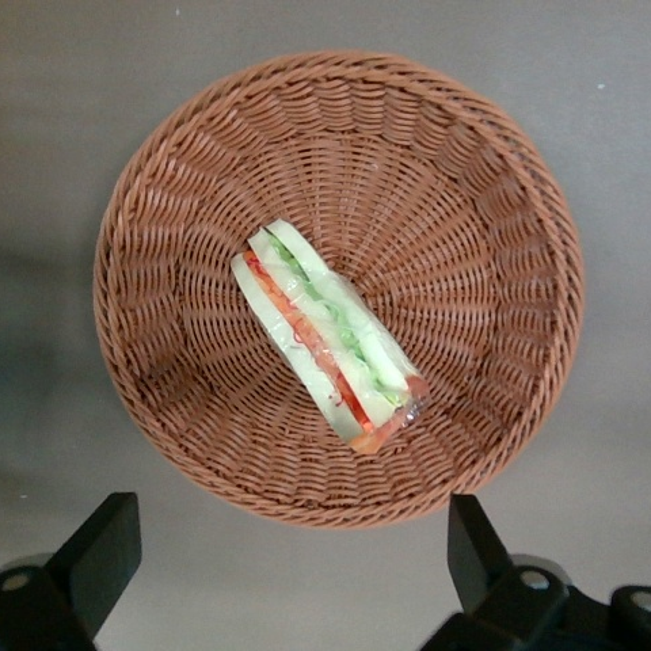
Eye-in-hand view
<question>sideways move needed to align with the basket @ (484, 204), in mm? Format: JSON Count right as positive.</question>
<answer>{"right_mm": 105}</answer>
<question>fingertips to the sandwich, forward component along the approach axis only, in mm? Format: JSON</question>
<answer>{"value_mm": 122}</answer>
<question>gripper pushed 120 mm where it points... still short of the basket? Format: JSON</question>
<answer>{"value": true}</answer>
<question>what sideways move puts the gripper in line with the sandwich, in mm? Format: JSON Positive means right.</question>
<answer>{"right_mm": 8}</answer>
